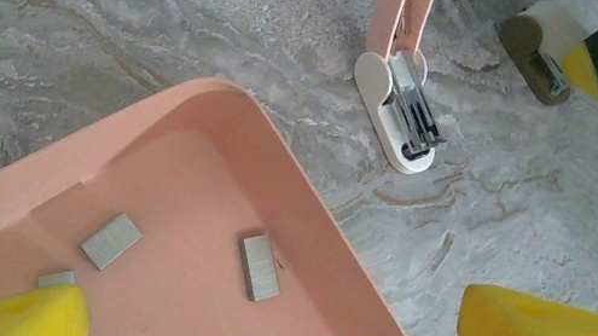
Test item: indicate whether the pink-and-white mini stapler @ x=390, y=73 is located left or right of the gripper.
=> right
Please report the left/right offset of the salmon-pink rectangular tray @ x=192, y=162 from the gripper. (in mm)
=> left 34 mm
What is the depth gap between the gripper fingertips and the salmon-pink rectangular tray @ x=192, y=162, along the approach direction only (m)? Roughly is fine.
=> 0.11 m
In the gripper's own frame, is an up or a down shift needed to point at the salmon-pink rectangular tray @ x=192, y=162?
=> down
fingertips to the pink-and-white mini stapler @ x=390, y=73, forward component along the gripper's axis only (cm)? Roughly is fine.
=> 15 cm
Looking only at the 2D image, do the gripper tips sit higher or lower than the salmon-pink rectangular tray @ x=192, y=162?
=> lower
